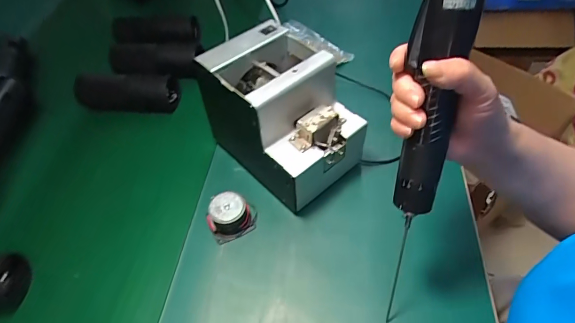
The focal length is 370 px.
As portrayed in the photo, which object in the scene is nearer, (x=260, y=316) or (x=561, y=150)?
(x=561, y=150)

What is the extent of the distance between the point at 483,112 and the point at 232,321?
1.044 feet

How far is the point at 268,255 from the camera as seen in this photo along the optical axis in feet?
1.453

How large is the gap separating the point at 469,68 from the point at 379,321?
0.266 m

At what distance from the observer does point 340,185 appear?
50.8 cm

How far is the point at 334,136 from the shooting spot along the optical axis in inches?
17.63

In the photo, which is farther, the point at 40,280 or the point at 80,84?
the point at 80,84

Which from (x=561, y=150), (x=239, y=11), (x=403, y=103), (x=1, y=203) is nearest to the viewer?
(x=403, y=103)

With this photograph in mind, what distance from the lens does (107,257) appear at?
0.497 m

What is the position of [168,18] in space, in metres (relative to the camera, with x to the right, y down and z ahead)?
(-0.268, -0.323, 0.839)

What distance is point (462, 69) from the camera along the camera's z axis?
0.260m

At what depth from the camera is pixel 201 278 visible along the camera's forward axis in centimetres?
43.6

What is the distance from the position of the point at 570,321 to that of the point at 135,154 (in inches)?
21.77

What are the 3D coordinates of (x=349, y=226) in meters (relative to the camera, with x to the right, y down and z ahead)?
(0.080, 0.084, 0.481)

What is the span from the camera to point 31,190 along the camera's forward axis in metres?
0.529

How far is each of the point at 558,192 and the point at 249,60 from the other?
35.8 centimetres

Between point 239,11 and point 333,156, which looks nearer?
point 333,156

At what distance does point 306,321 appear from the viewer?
39.2cm

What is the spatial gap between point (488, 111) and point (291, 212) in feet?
0.877

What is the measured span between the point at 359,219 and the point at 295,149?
0.432 feet

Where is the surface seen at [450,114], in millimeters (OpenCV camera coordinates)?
(124, -36, 283)

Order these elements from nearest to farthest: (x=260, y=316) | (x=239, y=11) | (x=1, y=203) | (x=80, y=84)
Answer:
(x=260, y=316) < (x=1, y=203) < (x=80, y=84) < (x=239, y=11)

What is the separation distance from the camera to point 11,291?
427 mm
